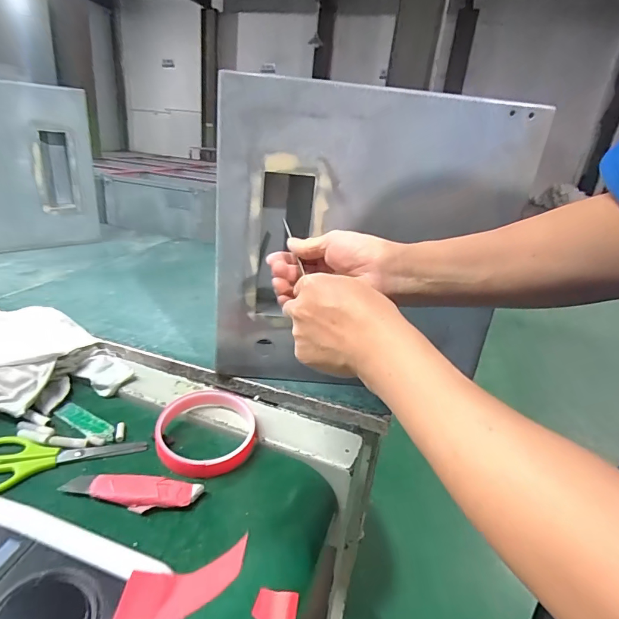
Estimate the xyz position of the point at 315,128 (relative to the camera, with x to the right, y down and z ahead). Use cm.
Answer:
(0.5, -16.6, 37.2)

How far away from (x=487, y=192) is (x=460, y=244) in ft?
0.402

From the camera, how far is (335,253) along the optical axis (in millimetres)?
331

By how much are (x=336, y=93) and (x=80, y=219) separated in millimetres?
730

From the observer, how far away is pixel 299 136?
14.76 inches

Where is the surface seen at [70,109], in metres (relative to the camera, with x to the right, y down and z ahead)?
(-0.479, -0.400, 0.802)

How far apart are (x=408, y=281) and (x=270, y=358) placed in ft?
0.708

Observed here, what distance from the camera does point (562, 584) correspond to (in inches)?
5.88

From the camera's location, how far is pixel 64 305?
60.1cm

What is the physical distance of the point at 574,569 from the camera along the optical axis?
14.7 cm

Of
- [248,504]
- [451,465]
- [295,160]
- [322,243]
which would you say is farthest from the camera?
[295,160]

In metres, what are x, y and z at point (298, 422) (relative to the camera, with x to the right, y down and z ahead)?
(-0.010, 0.109, 0.394)

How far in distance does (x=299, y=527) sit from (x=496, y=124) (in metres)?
0.387

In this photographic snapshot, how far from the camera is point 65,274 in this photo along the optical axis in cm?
73.1

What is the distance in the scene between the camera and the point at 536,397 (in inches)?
62.62

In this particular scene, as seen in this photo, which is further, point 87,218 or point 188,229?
point 188,229

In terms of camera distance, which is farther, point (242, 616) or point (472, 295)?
point (472, 295)

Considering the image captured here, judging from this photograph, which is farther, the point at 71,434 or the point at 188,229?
the point at 188,229

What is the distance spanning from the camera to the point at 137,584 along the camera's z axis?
0.389 feet

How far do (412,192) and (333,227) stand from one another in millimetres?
84

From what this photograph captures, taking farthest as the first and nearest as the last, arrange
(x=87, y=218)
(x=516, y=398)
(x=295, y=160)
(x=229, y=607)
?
(x=516, y=398) > (x=87, y=218) > (x=295, y=160) > (x=229, y=607)

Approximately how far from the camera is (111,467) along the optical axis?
0.336m

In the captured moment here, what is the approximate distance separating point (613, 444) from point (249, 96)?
1761 mm
